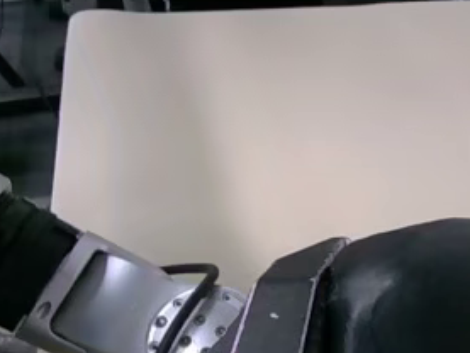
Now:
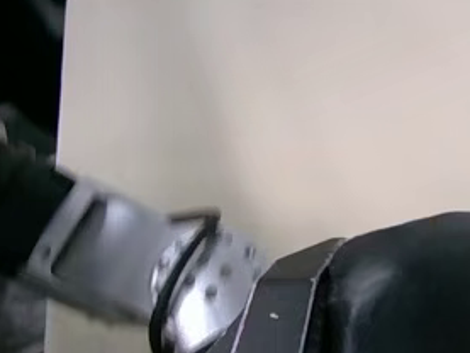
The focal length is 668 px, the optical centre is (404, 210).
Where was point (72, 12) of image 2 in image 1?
[72, 46]
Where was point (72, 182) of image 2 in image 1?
[74, 238]
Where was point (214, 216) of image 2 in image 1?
[212, 274]
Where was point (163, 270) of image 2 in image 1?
[160, 329]
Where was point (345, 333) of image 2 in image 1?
on the gripper
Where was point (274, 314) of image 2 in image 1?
on the gripper
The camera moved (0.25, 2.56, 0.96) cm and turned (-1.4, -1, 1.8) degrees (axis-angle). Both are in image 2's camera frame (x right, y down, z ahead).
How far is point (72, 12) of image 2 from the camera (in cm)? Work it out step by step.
In image 1: (72, 46)
Lens distortion: too large to triangulate
Depth: about 68.1 cm
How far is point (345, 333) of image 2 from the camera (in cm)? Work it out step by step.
In image 1: it moves with the camera, so can't triangulate
Depth: about 7.5 cm
